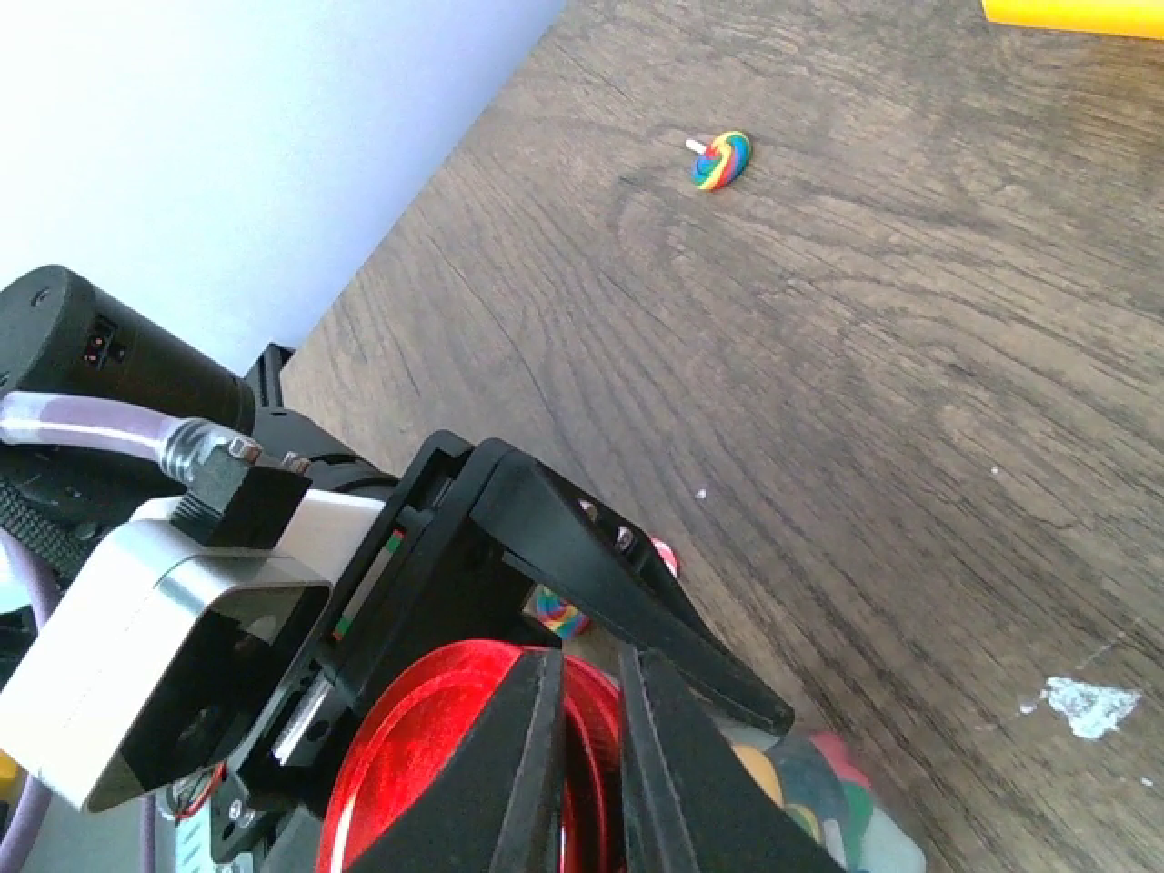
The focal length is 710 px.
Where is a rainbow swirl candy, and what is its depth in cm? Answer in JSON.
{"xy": [717, 168], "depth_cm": 30.4}
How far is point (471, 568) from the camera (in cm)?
17.4
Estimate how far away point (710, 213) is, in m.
0.304
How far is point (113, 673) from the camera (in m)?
0.111
